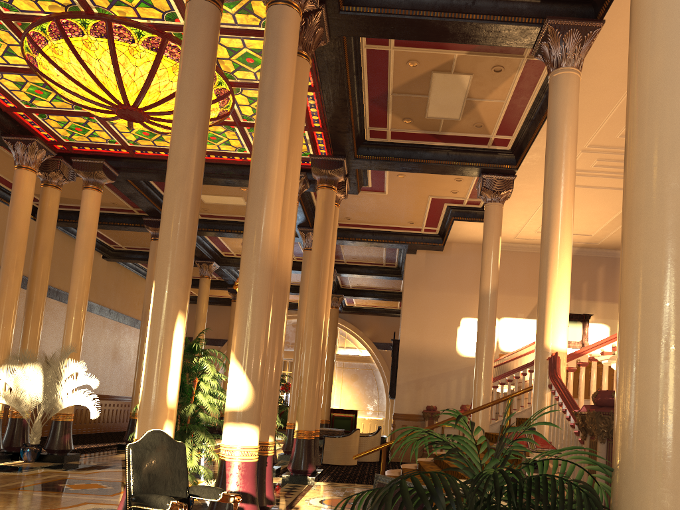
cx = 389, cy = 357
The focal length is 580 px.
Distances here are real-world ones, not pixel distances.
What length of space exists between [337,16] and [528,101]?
3.46 metres

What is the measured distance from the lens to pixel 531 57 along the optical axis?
7.76m

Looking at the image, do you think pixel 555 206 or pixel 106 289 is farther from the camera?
pixel 106 289

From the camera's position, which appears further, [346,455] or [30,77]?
[346,455]

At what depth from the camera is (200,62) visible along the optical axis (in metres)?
5.77

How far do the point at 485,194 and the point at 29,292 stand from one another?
896 cm

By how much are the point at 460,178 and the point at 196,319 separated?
10.6 m

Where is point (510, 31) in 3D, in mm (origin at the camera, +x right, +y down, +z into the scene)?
(1426, -3867, 6842)

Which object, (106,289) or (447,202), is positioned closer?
(447,202)

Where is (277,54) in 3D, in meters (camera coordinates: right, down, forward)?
(-1.12, -3.02, 5.76)

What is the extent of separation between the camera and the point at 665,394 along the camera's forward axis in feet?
6.72

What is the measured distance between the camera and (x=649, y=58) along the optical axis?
2.23 metres

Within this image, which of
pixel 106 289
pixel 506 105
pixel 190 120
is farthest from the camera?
pixel 106 289

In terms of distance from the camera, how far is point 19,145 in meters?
10.5

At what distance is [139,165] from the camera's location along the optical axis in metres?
11.9

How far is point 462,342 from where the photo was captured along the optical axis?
16.3 meters

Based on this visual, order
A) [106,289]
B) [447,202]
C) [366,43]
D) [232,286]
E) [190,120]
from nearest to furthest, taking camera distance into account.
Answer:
[190,120]
[366,43]
[447,202]
[106,289]
[232,286]

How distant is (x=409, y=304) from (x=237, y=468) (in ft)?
37.8

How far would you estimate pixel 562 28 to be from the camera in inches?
259

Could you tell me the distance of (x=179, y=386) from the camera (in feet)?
18.5

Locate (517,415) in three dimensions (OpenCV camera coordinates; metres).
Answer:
(2.45, 1.06, 10.64)

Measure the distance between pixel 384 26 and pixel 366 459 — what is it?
34.7 feet

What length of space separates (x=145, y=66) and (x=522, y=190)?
25.6 feet
